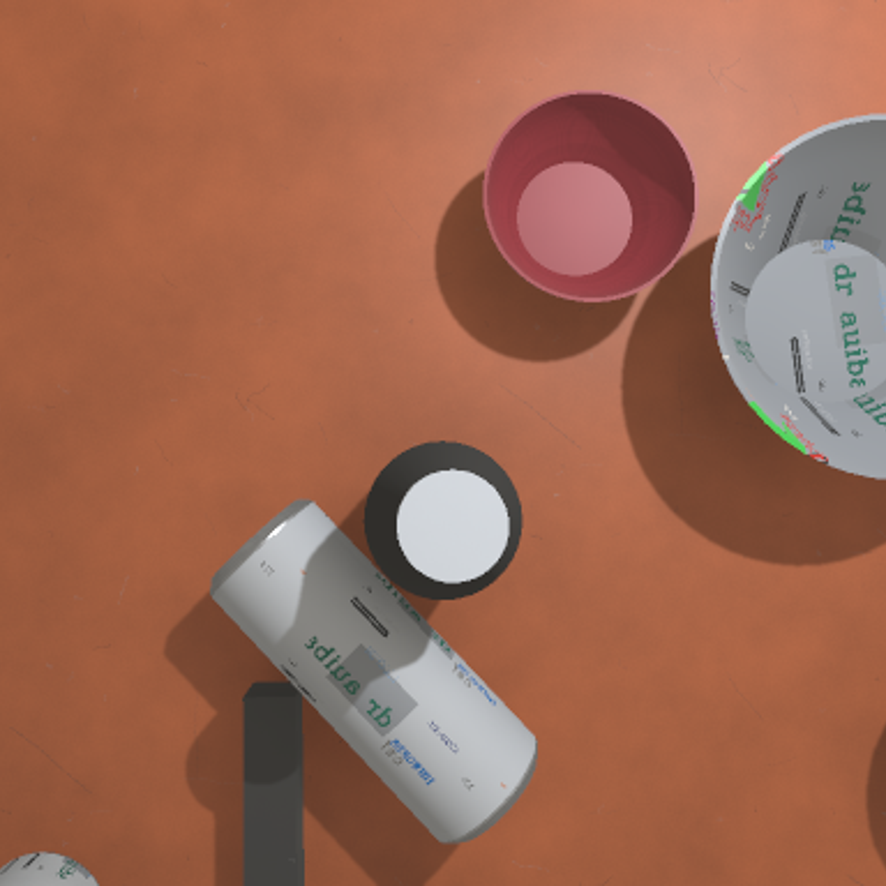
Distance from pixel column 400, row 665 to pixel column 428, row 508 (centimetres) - 10 cm
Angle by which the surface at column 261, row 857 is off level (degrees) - 0 deg
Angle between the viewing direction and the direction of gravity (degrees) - 5 deg
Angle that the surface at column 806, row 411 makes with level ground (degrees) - 54 deg
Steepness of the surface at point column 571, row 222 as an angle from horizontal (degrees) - 0 deg
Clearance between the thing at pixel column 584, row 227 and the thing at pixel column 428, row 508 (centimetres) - 7 cm
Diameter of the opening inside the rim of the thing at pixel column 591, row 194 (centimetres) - 8 cm
